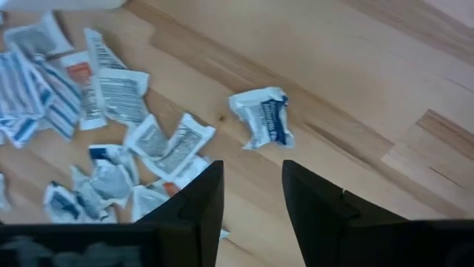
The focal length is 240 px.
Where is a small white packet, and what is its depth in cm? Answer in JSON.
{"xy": [259, 104], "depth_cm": 16.9}
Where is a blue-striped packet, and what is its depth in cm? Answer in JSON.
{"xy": [63, 111], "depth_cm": 20.5}
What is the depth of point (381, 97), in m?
0.149
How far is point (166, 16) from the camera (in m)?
0.165
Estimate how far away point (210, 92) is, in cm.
17.6
